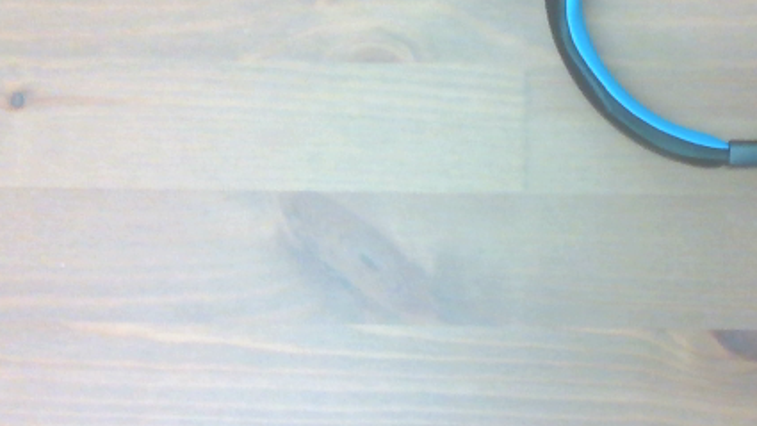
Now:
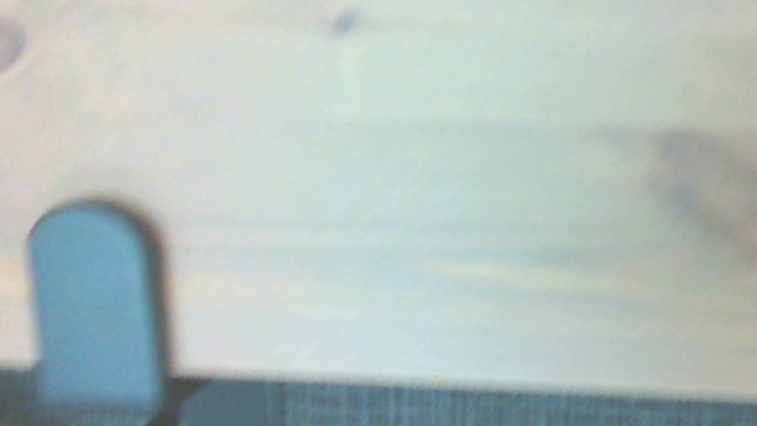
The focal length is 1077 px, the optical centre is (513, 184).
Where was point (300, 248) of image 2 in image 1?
out of view
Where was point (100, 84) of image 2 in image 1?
out of view
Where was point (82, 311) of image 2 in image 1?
out of view
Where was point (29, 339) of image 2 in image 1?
out of view
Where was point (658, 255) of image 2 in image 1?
[283, 313]
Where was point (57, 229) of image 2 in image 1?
out of view
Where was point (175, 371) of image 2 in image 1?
out of view
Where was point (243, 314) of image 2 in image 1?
out of view
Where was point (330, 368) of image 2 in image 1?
out of view
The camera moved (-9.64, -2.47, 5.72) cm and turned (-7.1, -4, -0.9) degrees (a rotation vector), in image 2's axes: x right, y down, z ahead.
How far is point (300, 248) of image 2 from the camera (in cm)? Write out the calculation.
In image 1: out of view, so can't triangulate
Depth by eye ≈ 33.1 cm
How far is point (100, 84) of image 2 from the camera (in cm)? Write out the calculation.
In image 1: out of view, so can't triangulate
Depth by eye ≈ 33.2 cm
